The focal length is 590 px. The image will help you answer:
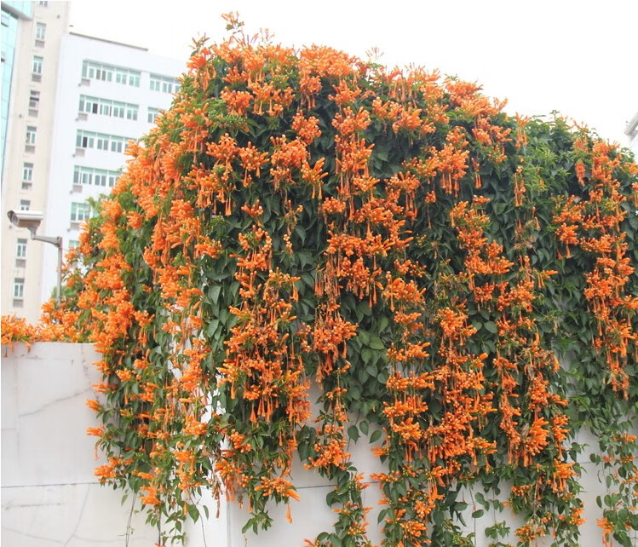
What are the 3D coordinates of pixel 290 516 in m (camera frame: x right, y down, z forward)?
(-0.14, 1.19, 2.90)

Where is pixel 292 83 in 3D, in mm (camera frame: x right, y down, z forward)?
(-147, -1057, 3297)

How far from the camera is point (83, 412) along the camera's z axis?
3.68 meters

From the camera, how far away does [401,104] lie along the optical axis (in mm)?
3551

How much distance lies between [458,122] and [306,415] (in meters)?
2.08

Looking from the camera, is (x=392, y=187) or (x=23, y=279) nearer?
(x=392, y=187)

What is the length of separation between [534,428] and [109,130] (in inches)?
990

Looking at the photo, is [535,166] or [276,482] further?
[535,166]

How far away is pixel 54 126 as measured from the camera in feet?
81.3

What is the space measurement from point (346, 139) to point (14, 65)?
2732 cm

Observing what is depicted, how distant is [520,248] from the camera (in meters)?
3.64

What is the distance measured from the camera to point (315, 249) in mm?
3162

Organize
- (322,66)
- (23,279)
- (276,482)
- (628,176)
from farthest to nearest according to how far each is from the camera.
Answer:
1. (23,279)
2. (628,176)
3. (322,66)
4. (276,482)

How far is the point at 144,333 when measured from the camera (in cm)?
360

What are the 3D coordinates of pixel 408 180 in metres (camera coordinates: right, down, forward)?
(0.50, -0.53, 3.33)

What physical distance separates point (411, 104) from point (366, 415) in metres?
1.83

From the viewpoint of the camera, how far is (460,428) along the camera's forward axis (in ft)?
10.3

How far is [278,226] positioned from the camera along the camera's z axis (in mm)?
3033

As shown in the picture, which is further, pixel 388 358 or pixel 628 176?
pixel 628 176

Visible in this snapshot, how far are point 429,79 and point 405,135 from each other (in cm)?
47

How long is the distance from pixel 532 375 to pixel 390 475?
1.05 m

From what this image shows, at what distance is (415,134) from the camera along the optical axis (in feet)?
11.4

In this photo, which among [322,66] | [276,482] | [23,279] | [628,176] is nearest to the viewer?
[276,482]
